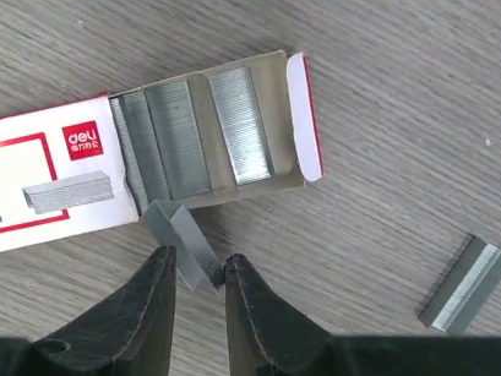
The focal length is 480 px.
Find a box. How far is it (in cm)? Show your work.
Pixel: (214, 136)
Endpoints: (90, 99), (119, 224)
Size in the image = sqrt((119 - 90)**2 + (224 - 99)**2) = 128 px
Actual size ~ 3.8 cm
Depth = focal length * actual size / size in the image = 480 * 3.8 / 128 = 14.2 cm
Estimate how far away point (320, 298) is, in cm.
16.8
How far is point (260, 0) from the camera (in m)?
0.140
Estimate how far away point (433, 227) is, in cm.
16.2
